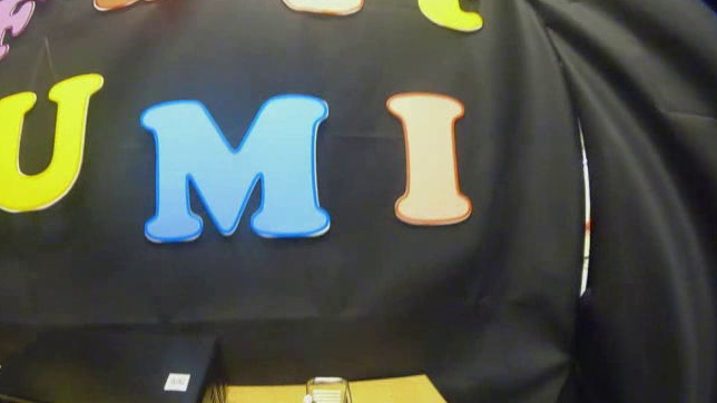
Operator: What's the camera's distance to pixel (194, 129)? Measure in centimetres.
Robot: 60.6 cm
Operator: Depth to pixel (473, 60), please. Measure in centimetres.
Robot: 77.9 cm
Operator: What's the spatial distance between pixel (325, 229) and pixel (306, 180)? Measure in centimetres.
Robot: 10.9 cm
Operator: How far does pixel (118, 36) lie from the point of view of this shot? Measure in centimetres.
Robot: 57.1 cm
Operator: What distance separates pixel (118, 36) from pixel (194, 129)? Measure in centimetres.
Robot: 34.0 cm
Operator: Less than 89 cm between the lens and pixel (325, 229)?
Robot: yes
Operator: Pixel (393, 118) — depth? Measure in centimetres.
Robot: 71.1 cm
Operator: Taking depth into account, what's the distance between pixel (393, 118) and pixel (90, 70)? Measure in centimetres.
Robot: 63.9 cm
